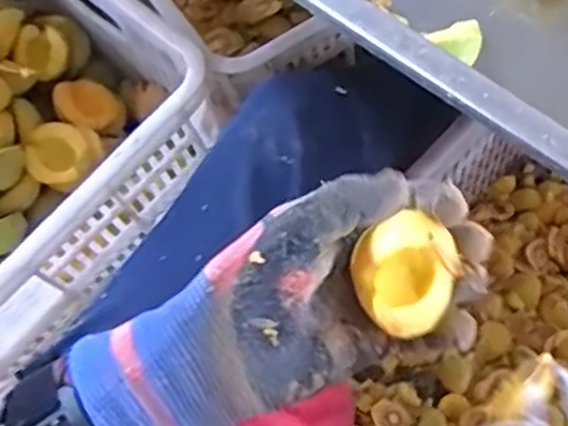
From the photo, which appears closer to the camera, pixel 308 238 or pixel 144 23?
pixel 308 238

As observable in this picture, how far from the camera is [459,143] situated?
60.4 cm

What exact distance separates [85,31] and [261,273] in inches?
22.02

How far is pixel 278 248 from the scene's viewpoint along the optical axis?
301 mm

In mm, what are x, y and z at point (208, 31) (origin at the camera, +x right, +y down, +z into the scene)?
(-71, -179, 734)

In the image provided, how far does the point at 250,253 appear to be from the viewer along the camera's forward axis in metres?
0.303

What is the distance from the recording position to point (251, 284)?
0.988ft

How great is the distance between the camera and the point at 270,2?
70.6cm

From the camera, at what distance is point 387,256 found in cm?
32.9

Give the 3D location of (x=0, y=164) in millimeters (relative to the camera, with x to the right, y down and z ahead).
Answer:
(-252, -46, 717)

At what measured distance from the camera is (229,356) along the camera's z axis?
1.000ft

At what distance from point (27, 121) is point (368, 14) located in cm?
42.6

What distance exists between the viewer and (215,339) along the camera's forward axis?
304mm

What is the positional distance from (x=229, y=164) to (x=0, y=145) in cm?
32.4

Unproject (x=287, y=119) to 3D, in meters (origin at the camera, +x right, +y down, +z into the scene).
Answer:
(0.004, -0.061, 0.479)

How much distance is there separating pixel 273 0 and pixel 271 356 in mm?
473

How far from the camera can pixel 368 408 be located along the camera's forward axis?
0.664 metres

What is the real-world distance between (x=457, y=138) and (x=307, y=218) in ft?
1.087

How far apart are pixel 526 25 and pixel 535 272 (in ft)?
1.174
